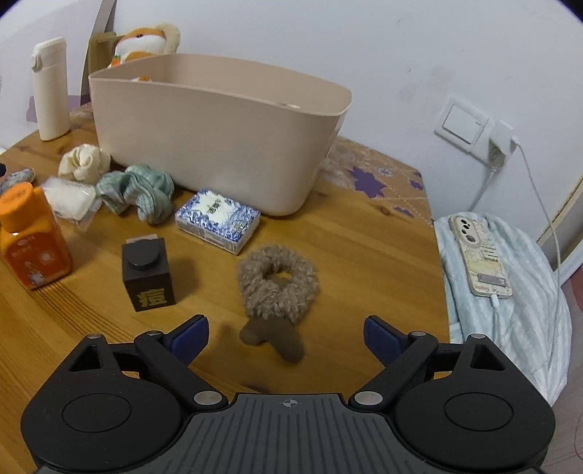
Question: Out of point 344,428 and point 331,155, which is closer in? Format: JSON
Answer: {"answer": "point 344,428"}

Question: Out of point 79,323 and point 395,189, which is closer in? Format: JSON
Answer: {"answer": "point 79,323"}

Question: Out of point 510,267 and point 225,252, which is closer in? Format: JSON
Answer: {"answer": "point 225,252"}

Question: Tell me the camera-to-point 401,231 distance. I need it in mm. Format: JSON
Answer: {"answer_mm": 314}

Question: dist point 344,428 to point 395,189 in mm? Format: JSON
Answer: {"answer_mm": 398}

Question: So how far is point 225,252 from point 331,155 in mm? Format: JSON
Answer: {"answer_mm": 271}

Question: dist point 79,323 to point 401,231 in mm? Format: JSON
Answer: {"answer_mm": 343}

